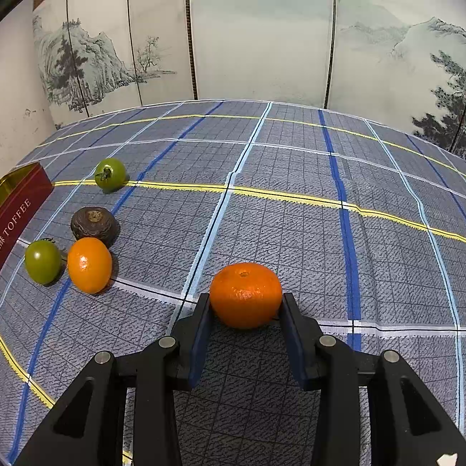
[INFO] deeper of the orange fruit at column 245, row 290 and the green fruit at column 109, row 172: the green fruit
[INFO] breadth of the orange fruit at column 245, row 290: 36 mm
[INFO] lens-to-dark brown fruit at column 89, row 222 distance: 142 mm
